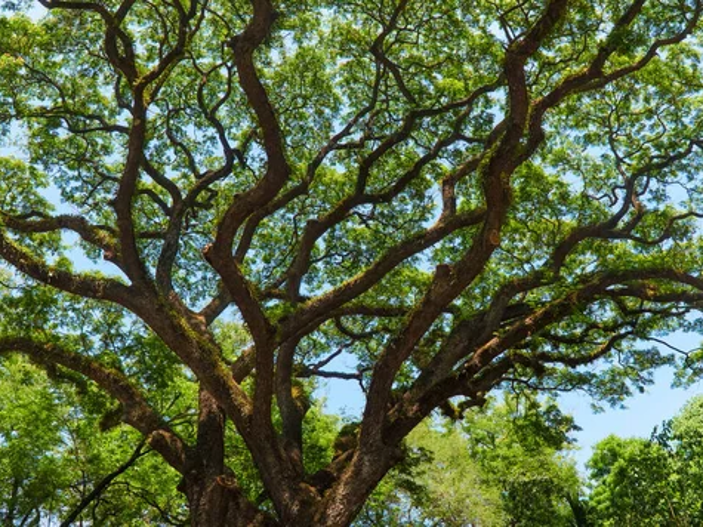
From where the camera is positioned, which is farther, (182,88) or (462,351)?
(182,88)

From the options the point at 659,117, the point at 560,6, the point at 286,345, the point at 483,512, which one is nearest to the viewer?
the point at 560,6

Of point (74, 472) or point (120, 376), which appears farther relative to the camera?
point (74, 472)

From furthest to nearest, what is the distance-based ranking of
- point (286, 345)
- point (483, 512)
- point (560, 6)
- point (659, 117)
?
point (483, 512)
point (659, 117)
point (286, 345)
point (560, 6)

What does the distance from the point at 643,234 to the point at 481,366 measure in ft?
16.3

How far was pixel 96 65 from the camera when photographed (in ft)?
36.7

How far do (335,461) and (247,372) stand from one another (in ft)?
5.90

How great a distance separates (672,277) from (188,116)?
833cm

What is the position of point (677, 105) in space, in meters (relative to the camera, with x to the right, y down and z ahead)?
(5.45, -2.64, 11.60)

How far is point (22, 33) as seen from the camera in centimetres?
1024

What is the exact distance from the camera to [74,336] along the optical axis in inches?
475

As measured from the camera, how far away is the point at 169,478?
1460 cm

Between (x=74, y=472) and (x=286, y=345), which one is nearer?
(x=286, y=345)

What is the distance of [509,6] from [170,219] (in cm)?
608

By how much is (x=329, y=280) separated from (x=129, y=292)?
554 cm

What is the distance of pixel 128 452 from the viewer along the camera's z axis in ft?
47.0

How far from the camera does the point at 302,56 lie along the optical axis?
39.3ft

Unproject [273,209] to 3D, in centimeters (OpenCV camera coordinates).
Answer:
(-115, -79, 1010)

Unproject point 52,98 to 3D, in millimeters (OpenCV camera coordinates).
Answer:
(-4869, -2688, 11232)

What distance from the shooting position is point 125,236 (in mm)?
8828

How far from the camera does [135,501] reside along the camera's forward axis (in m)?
14.3

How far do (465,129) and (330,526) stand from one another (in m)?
6.88

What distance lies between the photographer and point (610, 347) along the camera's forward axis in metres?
11.3
